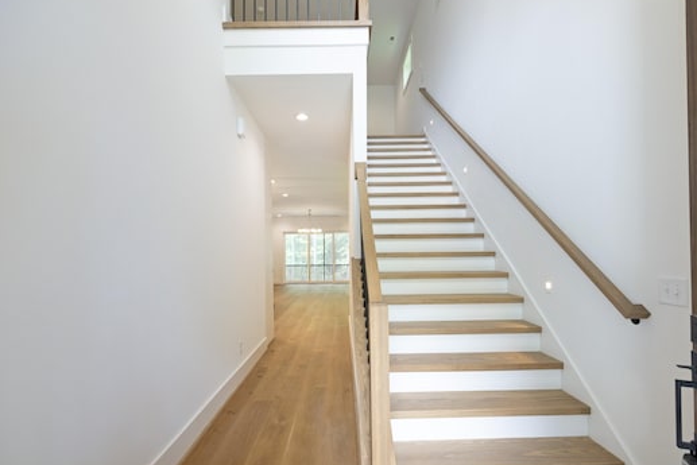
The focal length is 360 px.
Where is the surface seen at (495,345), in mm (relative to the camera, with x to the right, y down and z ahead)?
(990, 768, 2381)

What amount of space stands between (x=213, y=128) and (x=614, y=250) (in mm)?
2716

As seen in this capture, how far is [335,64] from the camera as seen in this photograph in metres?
3.13

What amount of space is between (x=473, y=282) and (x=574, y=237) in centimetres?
99

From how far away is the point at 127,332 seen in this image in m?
1.57

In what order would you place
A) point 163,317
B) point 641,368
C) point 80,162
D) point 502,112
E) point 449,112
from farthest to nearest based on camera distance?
1. point 449,112
2. point 502,112
3. point 163,317
4. point 641,368
5. point 80,162

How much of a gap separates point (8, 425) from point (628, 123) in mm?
2589

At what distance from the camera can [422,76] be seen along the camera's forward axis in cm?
657

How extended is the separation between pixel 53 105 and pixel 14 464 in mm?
1116

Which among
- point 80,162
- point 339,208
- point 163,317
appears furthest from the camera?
point 339,208

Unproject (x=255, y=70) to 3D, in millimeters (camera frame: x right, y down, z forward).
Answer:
(-802, -1384, 3111)

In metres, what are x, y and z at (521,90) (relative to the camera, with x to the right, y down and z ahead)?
(1.33, -1.09, 2.82)

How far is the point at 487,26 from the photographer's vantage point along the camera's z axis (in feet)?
11.8

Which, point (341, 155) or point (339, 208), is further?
point (339, 208)

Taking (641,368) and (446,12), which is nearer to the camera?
(641,368)

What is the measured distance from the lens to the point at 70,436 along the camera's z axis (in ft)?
3.93

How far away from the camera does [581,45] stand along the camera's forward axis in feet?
6.72

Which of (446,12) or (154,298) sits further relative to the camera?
(446,12)

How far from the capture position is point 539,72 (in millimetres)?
2540

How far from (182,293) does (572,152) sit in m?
2.49

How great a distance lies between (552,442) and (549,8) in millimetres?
2655

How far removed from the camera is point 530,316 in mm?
2530

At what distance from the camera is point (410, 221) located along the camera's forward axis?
362 cm
